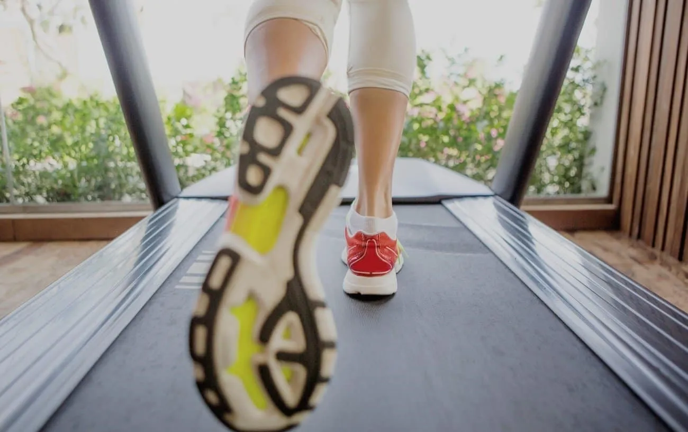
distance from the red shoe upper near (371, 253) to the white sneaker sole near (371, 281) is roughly 39 millimetres
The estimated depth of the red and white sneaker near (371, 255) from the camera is 931 millimetres.
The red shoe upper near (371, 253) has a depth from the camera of 930 millimetres.
